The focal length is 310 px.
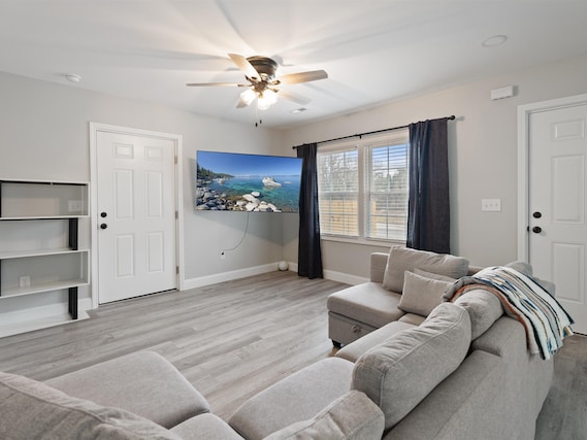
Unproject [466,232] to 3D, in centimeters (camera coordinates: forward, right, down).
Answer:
(349, 200, 14)

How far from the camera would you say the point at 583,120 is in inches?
109

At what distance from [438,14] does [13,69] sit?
12.9 feet

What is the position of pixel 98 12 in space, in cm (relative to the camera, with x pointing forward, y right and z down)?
(218, -137, -145)

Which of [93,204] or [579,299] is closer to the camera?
[579,299]

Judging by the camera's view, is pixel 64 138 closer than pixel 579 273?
No

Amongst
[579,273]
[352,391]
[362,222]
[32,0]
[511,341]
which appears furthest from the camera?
[362,222]

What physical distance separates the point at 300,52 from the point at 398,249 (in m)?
1.97

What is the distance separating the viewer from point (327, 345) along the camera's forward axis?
2.69 metres

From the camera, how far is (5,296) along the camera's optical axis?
117 inches

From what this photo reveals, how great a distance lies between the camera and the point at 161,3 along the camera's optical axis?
6.77 feet

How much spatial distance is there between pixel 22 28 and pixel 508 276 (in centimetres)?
377

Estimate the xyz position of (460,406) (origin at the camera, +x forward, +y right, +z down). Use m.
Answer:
(0.87, 0.48, 0.54)

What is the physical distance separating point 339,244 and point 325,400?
363cm

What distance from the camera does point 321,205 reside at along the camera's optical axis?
16.7 ft

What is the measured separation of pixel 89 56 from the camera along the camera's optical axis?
9.23 ft

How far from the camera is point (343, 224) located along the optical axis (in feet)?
15.7

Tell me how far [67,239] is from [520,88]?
5.16 meters

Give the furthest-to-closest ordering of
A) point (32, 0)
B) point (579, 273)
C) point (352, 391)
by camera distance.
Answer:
point (579, 273), point (32, 0), point (352, 391)

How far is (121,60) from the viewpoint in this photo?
114 inches

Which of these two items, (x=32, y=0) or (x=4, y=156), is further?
(x=4, y=156)

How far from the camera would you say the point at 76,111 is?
3.58m

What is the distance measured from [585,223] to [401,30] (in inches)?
95.1
